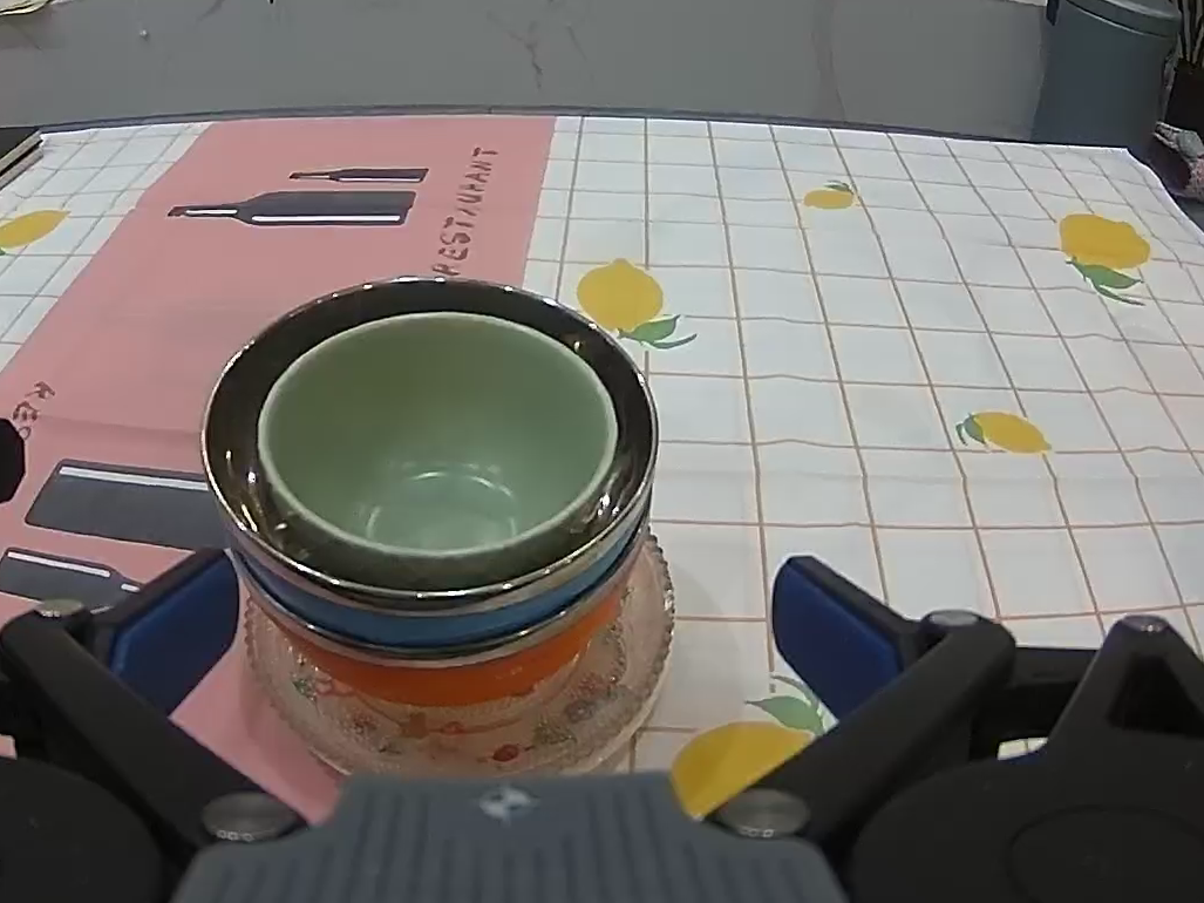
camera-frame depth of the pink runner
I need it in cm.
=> 44 cm.
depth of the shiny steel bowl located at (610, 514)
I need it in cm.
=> 22 cm.
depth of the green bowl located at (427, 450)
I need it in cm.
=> 26 cm.
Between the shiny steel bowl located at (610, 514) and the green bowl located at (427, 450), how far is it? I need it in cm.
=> 7 cm.
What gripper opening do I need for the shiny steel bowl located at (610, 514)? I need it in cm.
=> 12 cm.
